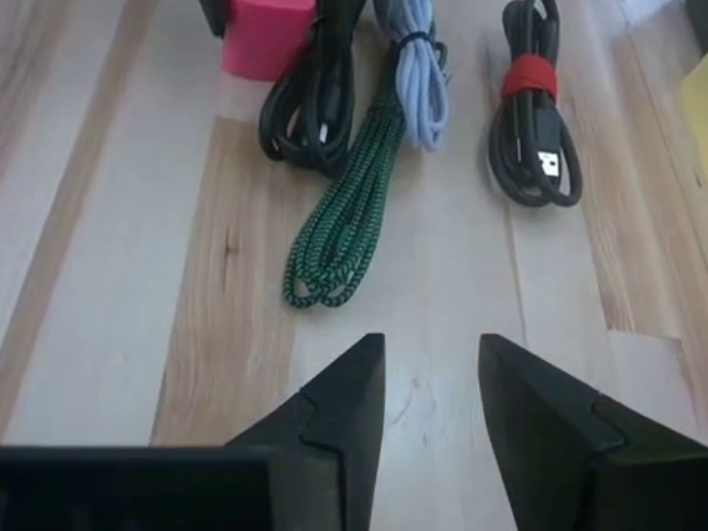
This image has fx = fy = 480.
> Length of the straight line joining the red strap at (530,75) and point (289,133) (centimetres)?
around 12.6 cm
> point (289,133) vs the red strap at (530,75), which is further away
the red strap at (530,75)
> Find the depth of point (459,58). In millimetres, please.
around 259 mm
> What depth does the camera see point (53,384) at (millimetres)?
around 144 mm
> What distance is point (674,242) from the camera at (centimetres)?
around 24.6 cm
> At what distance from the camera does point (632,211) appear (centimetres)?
around 24.6 cm
